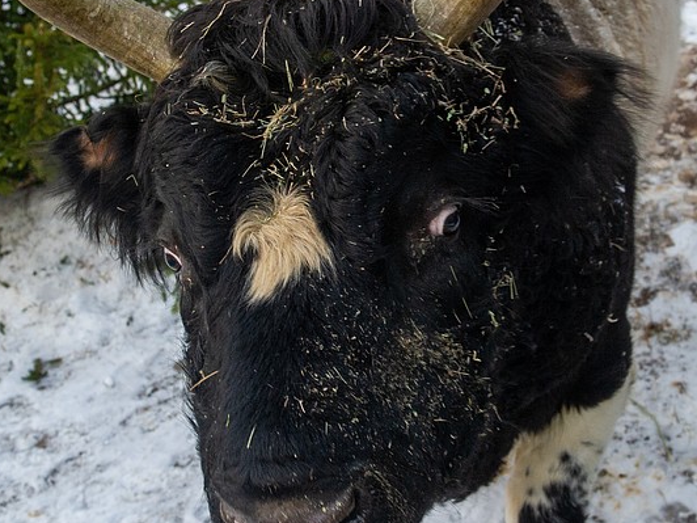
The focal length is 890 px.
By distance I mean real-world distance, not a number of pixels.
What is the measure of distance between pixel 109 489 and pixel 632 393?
6.94 feet

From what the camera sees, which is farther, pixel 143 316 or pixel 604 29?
pixel 143 316

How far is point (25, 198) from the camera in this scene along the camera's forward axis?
4.85m

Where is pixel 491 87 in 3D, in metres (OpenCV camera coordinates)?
(0.32, -0.39, 1.96)

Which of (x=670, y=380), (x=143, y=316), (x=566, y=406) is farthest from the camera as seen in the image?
(x=143, y=316)

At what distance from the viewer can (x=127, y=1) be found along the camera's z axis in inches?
85.1

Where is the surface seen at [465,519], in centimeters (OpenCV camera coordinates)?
(43, 94, 326)

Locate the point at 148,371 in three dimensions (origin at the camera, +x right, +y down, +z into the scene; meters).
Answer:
(-0.90, 0.50, 4.09)

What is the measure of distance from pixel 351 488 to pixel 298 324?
0.34 metres

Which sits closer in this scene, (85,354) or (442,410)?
(442,410)

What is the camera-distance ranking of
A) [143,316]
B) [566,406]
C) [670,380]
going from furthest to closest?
[143,316] → [670,380] → [566,406]

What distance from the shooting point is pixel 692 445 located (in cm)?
332

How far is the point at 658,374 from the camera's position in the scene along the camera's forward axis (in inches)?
143

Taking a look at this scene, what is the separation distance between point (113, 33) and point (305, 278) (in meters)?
0.83

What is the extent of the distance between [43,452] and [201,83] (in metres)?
2.36

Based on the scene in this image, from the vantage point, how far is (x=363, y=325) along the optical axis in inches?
72.0

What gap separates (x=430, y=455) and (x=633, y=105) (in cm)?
99

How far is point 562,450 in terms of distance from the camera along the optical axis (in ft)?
8.82

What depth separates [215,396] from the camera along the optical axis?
6.35 feet

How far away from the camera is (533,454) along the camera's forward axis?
9.01 feet

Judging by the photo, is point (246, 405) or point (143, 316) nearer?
point (246, 405)

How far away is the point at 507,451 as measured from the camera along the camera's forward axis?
251 cm

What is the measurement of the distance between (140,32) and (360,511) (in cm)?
123
